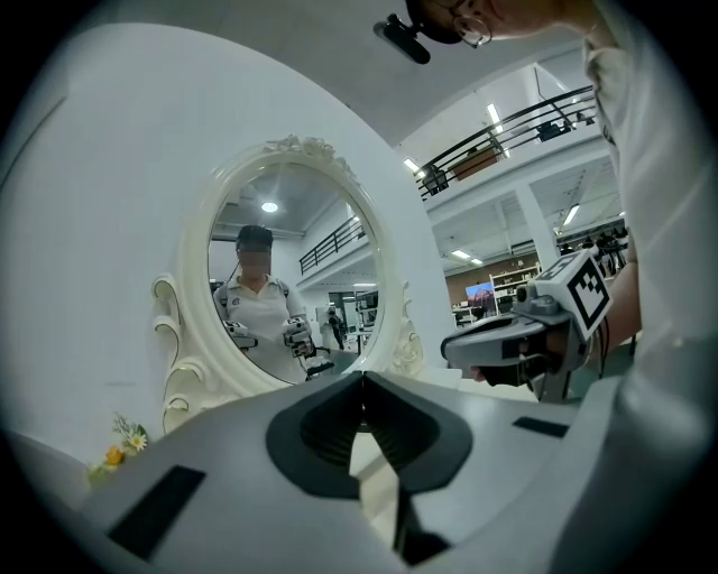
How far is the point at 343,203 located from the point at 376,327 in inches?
15.06

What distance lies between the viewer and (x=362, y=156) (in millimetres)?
598

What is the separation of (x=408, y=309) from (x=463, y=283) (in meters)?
5.675

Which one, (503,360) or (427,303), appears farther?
(427,303)

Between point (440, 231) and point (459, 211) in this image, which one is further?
point (440, 231)

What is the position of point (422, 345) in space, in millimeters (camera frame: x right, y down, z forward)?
(220, 206, 553)

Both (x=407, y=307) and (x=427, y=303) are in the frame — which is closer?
(x=407, y=307)

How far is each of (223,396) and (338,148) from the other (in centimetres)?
73.6

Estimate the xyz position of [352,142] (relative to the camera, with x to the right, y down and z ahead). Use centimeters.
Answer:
(-2.7, -60.2, 57.9)

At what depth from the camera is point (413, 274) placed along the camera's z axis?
2.060ft

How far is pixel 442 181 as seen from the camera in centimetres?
265.1

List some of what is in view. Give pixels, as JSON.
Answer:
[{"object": "oval mirror", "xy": [281, 286]}]

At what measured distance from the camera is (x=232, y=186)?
0.841ft

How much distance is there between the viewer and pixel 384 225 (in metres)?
0.517

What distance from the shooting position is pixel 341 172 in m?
0.442

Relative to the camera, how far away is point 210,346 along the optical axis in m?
0.194

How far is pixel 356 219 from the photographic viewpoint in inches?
19.96

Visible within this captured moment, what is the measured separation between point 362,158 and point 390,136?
13.373 ft
